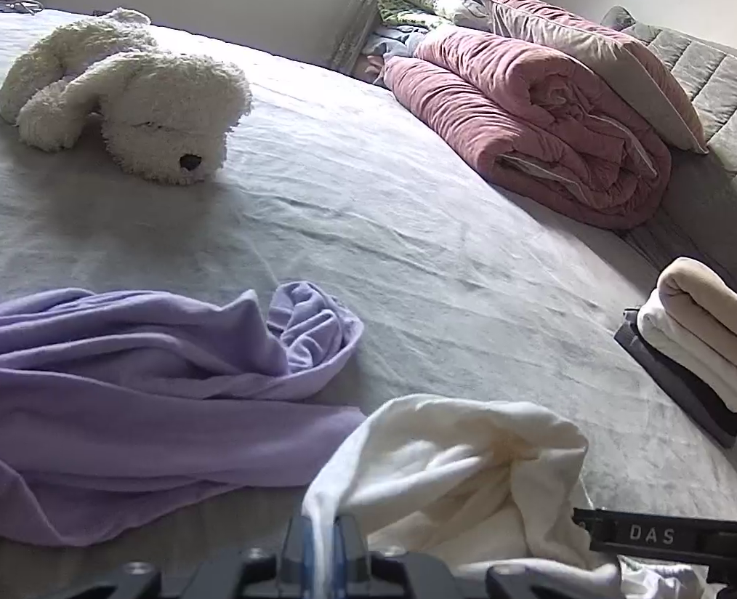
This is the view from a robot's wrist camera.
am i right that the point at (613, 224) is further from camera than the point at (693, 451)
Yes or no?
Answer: yes
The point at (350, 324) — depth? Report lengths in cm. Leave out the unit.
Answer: 34.5
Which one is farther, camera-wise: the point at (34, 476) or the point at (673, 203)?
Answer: point at (673, 203)
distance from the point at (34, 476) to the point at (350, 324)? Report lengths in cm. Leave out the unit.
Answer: 21.9
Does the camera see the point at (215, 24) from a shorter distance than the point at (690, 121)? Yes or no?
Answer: no
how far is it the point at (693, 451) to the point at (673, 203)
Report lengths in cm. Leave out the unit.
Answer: 87.5
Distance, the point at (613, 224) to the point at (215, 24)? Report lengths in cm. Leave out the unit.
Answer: 192.1
